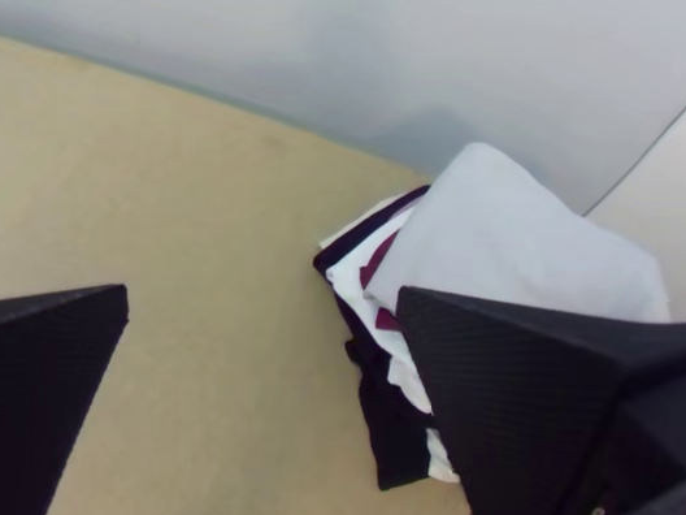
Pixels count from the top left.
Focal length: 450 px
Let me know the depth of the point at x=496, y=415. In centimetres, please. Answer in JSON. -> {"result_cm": 7.4}
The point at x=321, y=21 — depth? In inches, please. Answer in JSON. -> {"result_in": 19.6}
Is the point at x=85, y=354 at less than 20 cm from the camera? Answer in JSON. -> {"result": true}
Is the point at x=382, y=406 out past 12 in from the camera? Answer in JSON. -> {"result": true}
